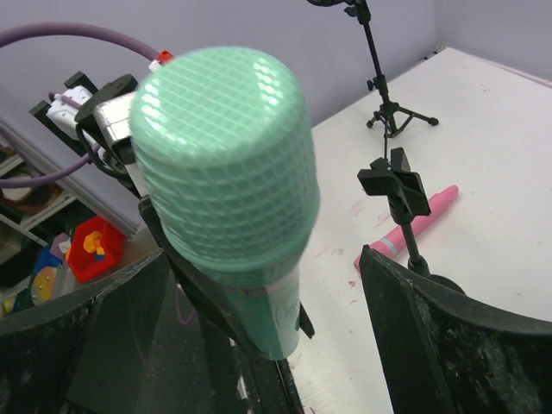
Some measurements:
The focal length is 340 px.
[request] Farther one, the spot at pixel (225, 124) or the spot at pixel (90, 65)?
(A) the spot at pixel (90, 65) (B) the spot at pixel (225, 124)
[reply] (A)
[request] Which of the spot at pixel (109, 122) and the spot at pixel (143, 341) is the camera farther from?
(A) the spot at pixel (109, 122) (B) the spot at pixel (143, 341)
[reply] (A)
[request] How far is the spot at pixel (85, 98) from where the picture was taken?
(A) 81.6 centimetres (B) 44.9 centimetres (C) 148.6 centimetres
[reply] (B)
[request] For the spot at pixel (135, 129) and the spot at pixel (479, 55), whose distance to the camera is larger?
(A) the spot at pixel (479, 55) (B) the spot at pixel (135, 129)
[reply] (A)
